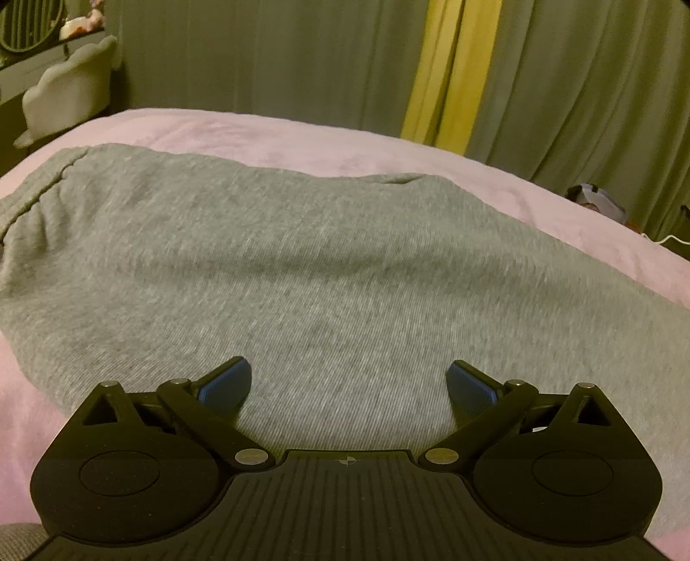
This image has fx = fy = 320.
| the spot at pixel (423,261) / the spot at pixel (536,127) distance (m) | 1.13 |
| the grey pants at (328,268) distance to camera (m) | 0.18 |
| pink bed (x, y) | (302,134) |
